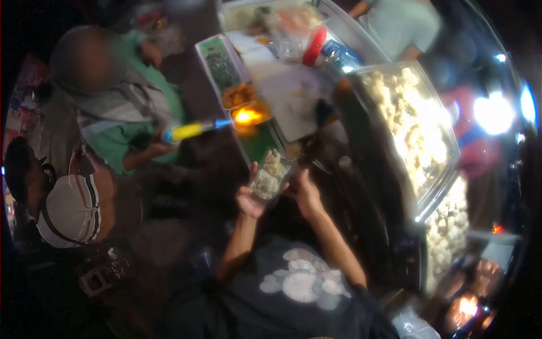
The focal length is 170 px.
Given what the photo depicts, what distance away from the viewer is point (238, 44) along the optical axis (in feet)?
2.261

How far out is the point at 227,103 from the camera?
63.5 centimetres

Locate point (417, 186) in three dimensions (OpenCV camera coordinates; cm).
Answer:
(45.1, 5.5, 37.4)

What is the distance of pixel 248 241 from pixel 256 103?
0.497 meters

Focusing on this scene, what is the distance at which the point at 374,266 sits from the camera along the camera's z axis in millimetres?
548

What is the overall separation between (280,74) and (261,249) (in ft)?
2.206

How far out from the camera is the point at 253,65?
2.178 feet

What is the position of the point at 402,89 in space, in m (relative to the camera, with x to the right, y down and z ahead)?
(0.468, -0.272, 0.416)

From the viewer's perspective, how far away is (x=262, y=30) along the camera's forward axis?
645mm

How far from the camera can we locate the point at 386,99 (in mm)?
372

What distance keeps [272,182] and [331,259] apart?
26.8 centimetres

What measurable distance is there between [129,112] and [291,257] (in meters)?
0.690

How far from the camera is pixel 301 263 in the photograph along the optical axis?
361mm

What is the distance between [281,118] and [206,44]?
607 mm

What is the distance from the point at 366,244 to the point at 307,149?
0.453 m

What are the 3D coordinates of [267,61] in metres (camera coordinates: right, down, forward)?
(0.001, -0.476, 0.669)

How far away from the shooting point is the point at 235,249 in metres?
0.473

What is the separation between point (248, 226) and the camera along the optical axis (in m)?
0.496
